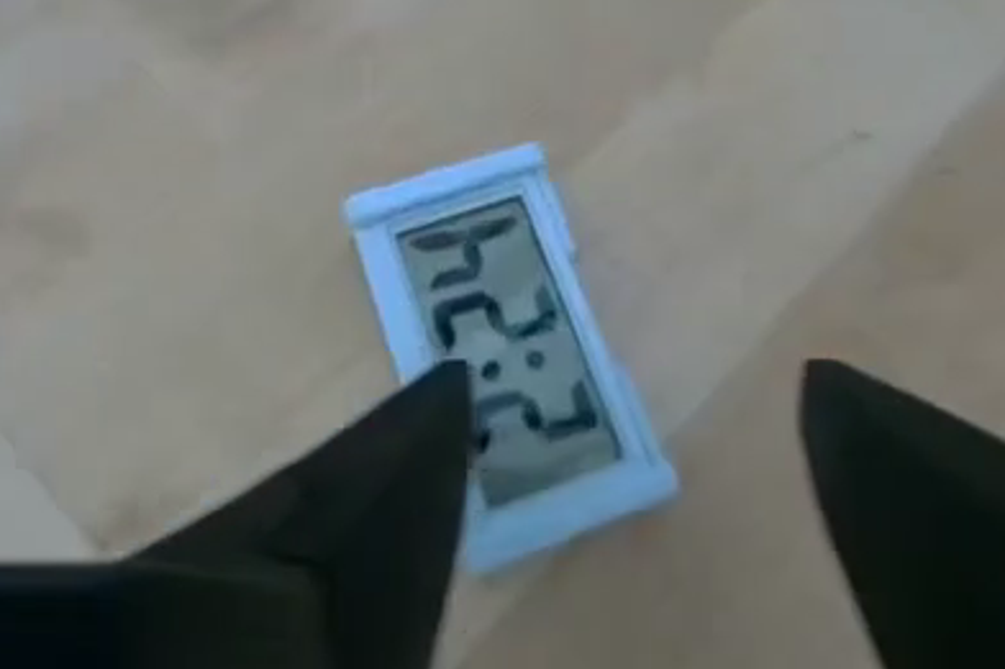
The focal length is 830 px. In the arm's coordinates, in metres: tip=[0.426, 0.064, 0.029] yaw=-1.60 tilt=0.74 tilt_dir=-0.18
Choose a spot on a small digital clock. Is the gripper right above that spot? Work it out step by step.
Small digital clock: at (503, 360)
Going straight down, the gripper lands at: (603, 413)
Offset right in the image ≈ -0.016 m
Offset up in the image ≈ 0.009 m
Image right, in the arm's axes = (cos(yaw), sin(yaw)) = (cos(-1.60), sin(-1.60)) = (-0.029, -1.000)
Image up, in the arm's axes = (-sin(yaw), cos(yaw)) = (1.000, -0.029)
Move = offset right × image right + offset up × image up = -0.016 × (-0.029, -1.000) + 0.009 × (1.000, -0.029) = (0.009, 0.016) m
Goal = tip + move = (0.426, 0.064) + (0.009, 0.016) = (0.435, 0.080) m
Length of the move = √(0.009² + 0.016²) = 0.018 m
Lined up (within 0.02 m)? 0.018 < 0.02, so yes
